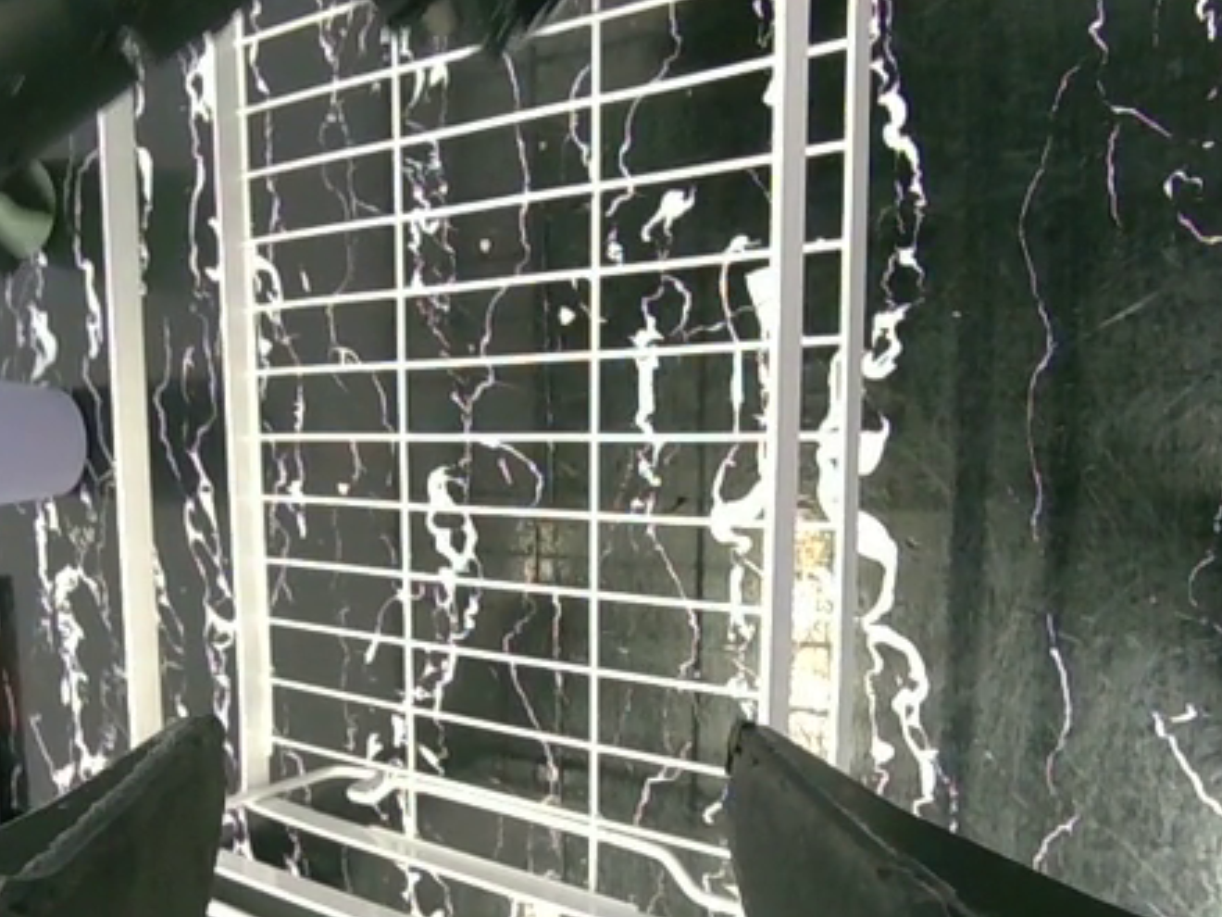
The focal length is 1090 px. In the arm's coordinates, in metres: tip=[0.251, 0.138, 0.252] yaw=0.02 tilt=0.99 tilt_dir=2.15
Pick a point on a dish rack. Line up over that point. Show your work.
Dish rack: pixel (442, 815)
Going straight down, the gripper lands at: (964, 611)
Error right in the picture ≈ -0.215 m
Error up in the picture ≈ -0.100 m
Picture right, in the arm's axes = (cos(yaw), sin(yaw)) = (cos(0.02), sin(0.02)) = (1.000, 0.020)
Picture up, in the arm's axes = (-sin(yaw), cos(yaw)) = (-0.020, 1.000)
Move = error right × picture right + error up × picture up = -0.215 × (1.000, 0.020) + (-0.100) × (-0.020, 1.000) = (-0.213, -0.104) m
New position = tip + move = (0.251, 0.138) + (-0.213, -0.104) = (0.038, 0.034) m
Distance to move = √((-0.213)² + (-0.104)²) = 0.237 m
Lined up to begin with (within 0.02 m)? 0.237 ≥ 0.02, so no
